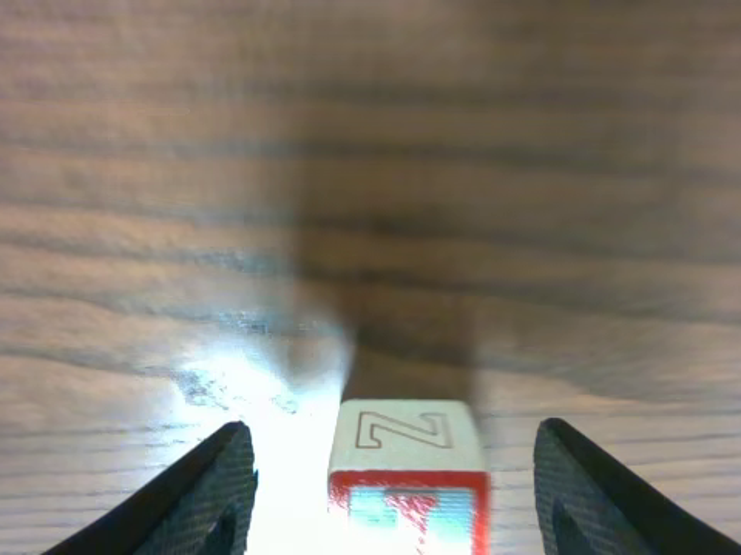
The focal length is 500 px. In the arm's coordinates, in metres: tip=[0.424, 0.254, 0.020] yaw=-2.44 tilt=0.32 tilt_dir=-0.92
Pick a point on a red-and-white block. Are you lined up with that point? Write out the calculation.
Red-and-white block: at (411, 483)
Where the gripper would land: (386, 458)
Error right in the image: about 0.004 m
Error up in the image: about -0.002 m
Image right, in the arm's axes = (cos(yaw), sin(yaw)) = (cos(-2.44), sin(-2.44)) = (-0.764, -0.645)
Image up, in the arm's axes = (-sin(yaw), cos(yaw)) = (0.645, -0.764)
Move = error right * image right + error up * image up = 0.004 * (-0.764, -0.645) + (-0.002) * (0.645, -0.764) = (-0.004, -0.001) m
Goal = tip + move = (0.424, 0.254) + (-0.004, -0.001) = (0.420, 0.253) m
Distance to move = sqrt((-0.004)^2 + (-0.001)^2) = 0.004 m
Lined up (within 0.02 m)? 0.004 < 0.02, so yes
